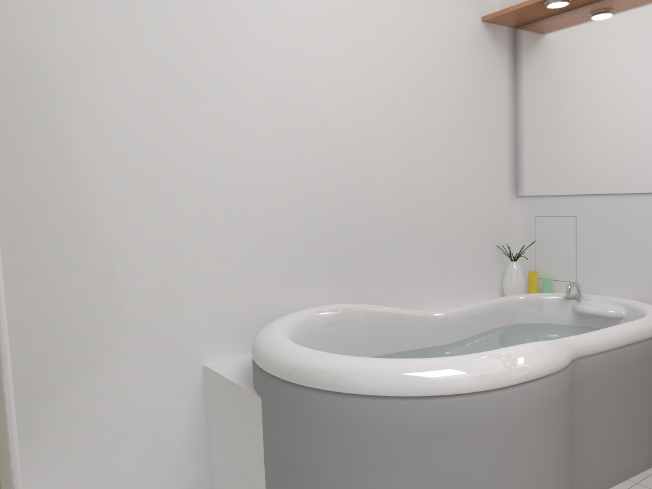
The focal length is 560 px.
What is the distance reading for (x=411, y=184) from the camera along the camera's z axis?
2.62m

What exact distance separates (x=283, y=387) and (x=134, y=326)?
2.13 ft

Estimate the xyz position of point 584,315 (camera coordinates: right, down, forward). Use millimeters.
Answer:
(1217, 334, 2654)

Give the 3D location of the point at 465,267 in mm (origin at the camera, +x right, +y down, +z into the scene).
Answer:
(707, 118, 2856)

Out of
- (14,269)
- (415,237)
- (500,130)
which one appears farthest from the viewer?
(500,130)

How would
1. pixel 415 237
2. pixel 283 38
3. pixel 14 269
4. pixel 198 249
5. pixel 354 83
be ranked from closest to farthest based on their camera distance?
pixel 14 269 < pixel 198 249 < pixel 283 38 < pixel 354 83 < pixel 415 237

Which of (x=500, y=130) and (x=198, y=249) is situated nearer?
(x=198, y=249)

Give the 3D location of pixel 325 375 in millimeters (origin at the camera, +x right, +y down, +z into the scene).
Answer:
(-1, 345, 1481)

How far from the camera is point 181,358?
79.8 inches

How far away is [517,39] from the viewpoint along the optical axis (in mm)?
2976

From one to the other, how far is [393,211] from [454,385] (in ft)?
4.13

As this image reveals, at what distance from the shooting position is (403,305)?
2.63m

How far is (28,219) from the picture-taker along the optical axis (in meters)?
1.73

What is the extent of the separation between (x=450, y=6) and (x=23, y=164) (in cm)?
202

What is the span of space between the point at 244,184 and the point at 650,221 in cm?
179

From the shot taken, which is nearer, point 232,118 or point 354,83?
point 232,118

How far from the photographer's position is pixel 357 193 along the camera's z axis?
2.44 meters

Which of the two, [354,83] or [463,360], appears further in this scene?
[354,83]

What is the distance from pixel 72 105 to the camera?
1.78 meters

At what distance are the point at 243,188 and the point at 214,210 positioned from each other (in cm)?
14

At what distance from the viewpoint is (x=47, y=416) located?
1.79 meters

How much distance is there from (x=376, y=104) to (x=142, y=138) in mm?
1047

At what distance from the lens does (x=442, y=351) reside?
232 centimetres
